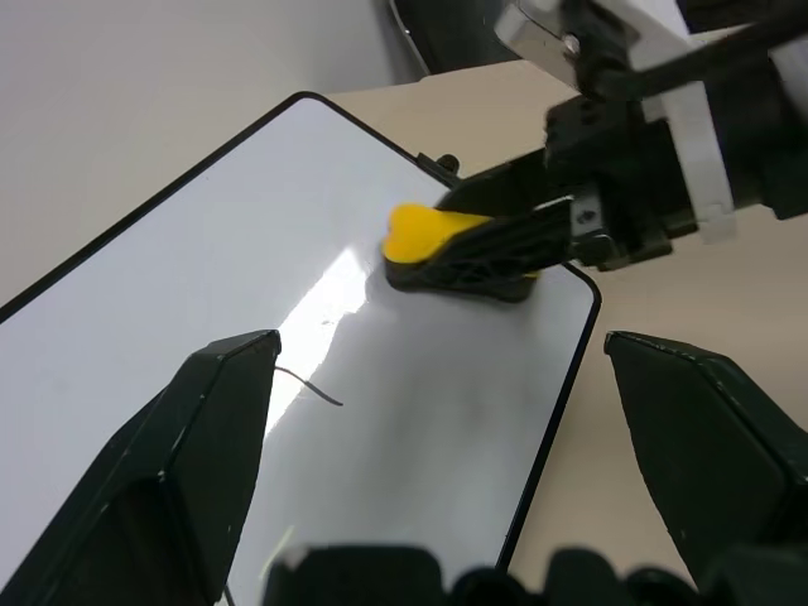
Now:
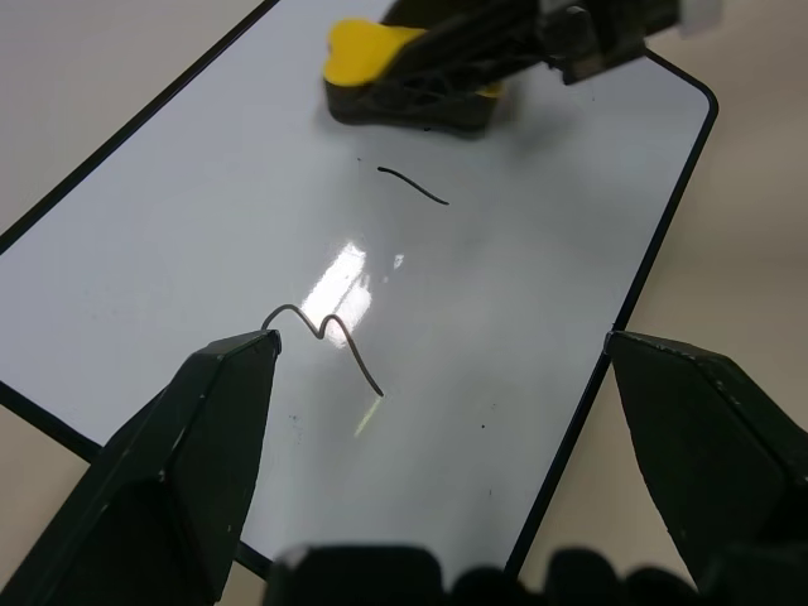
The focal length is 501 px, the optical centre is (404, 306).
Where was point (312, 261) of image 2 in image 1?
hidden
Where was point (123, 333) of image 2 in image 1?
[9, 464]
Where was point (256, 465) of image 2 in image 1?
on the gripper
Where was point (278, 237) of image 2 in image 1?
hidden
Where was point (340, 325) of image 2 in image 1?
hidden
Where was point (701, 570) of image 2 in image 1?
on the gripper
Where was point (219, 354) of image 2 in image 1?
on the gripper
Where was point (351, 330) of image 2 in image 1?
hidden
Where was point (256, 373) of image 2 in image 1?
on the gripper
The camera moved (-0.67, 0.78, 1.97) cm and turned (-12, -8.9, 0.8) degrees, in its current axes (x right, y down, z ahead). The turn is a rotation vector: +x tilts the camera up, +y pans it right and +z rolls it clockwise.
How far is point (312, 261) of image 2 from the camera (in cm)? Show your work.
Match in image 1: hidden, so can't triangulate
Depth ≈ 18.9 cm
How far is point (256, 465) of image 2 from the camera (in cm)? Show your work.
Match in image 1: it moves with the camera, so can't triangulate
Depth ≈ 9.0 cm
